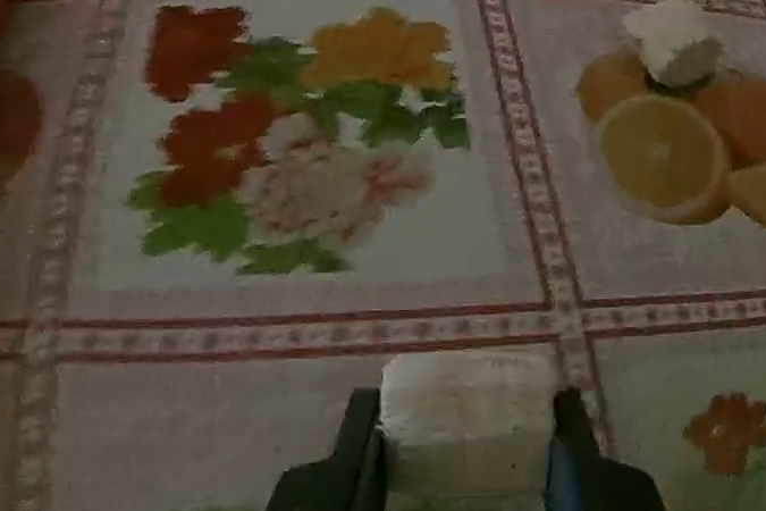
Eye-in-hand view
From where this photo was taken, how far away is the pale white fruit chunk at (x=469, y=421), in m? Roughly 0.108 m
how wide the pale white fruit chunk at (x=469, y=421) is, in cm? Roughly 2.7 cm
